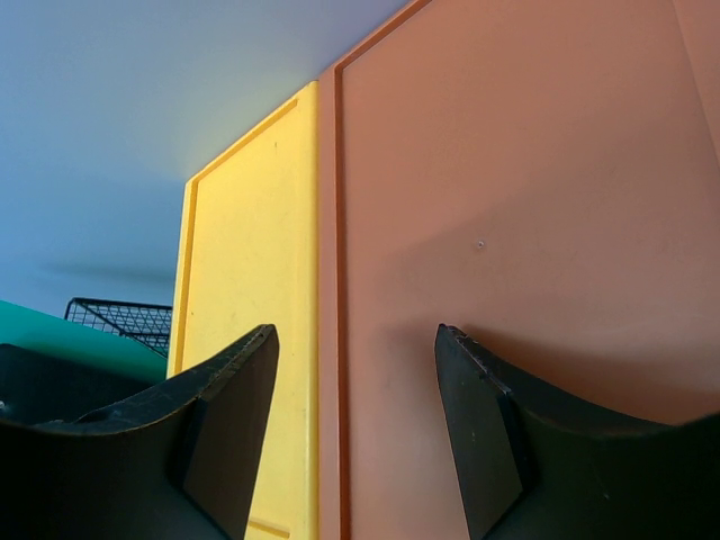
The surface at column 419, row 163 or the surface at column 106, row 351: which one is nearer the camera?
Answer:
the surface at column 419, row 163
What depth does the camera see the surface at column 565, row 370 at? Write numbers in words.
Answer:
twelve centimetres
What is the distance between the camera and the surface at column 163, row 339? Write numbers in words.
Answer:
fifty-five centimetres
Which is nearer to us in this shot, the surface at column 468, row 30 or the surface at column 317, row 424?
Answer:
the surface at column 468, row 30
depth from camera for the surface at column 658, row 203
Write numbers in words.
Answer:
eleven centimetres
